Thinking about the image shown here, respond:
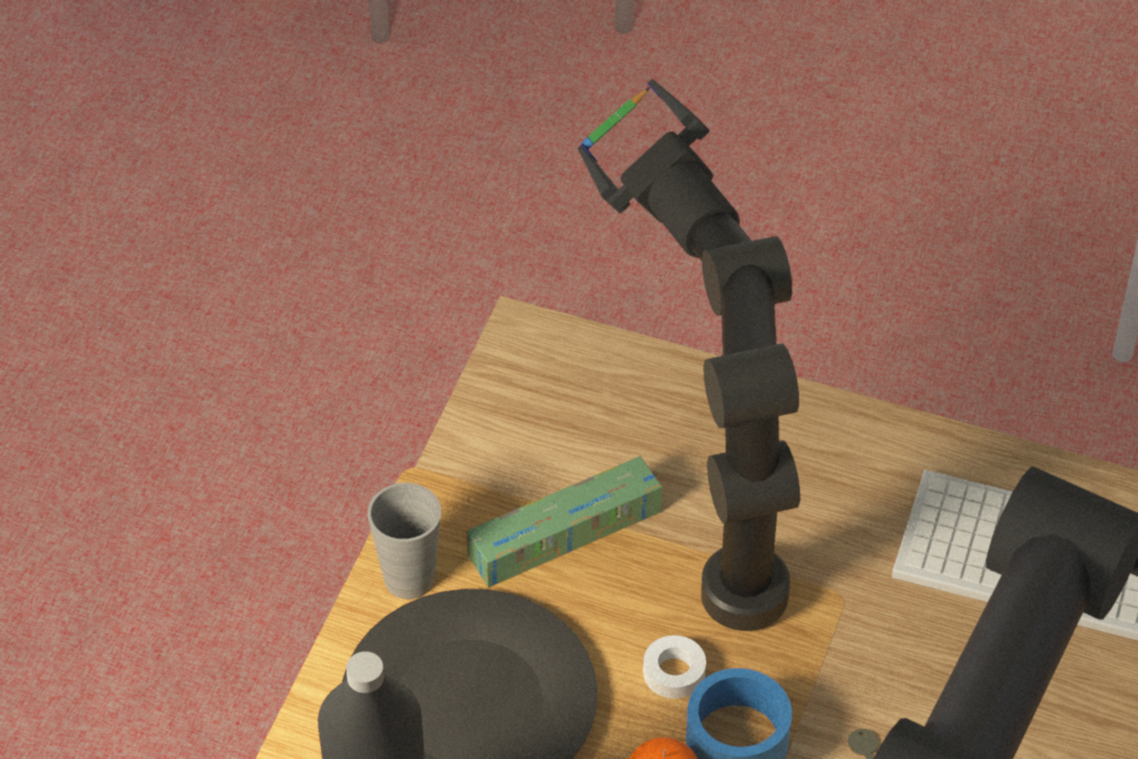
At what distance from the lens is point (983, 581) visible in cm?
285.4

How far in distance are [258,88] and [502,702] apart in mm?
1973

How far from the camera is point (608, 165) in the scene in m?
4.456

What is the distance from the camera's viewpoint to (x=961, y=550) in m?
2.878

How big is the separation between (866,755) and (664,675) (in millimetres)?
201

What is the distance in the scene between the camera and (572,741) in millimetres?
2743

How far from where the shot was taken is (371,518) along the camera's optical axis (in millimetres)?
2789

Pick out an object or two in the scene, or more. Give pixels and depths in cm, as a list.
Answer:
- box (564, 521): 286.9 cm
- key (863, 742): 275.6 cm

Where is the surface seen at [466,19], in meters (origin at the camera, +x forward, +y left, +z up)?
(4.655, 0.161, 0.564)

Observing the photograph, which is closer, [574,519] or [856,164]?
[574,519]

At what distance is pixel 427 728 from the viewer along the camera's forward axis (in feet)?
9.072

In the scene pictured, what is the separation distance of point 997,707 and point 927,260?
7.153 feet

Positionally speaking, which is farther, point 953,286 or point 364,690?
point 953,286

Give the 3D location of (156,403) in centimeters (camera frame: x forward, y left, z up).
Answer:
(416.9, 57.8, -3.3)

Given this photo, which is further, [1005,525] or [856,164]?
[856,164]

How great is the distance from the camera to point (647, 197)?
2.897m

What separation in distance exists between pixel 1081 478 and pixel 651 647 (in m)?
0.483

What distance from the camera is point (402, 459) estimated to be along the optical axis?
13.469 ft
